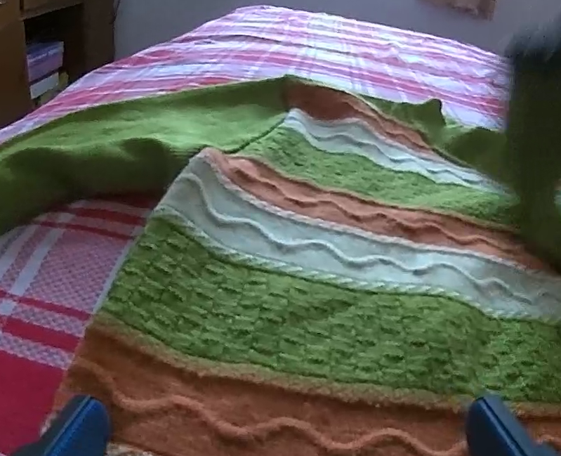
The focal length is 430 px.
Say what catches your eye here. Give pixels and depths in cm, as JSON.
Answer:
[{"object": "striped sweater", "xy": [366, 331], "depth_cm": 14.7}]

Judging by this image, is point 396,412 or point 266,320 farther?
point 266,320

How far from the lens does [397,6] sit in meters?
1.892

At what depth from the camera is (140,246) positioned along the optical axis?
0.151 meters

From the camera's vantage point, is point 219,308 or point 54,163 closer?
point 219,308

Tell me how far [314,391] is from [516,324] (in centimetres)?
9.7

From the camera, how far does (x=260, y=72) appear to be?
43.1cm

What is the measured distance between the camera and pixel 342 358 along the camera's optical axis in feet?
0.449

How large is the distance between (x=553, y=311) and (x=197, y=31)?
74.6 centimetres

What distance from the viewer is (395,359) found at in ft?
0.450

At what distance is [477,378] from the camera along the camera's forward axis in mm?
134

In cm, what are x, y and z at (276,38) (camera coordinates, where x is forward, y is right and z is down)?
(68.6, -0.6, -32.5)

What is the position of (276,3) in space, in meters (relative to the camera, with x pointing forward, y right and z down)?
(1.950, -0.018, -1.132)

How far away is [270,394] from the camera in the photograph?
0.397 ft

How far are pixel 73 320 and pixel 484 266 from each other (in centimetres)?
18.1

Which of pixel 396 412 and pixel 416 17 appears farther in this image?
pixel 416 17

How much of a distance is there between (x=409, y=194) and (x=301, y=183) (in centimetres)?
6.6

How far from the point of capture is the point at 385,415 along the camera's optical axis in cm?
12.0
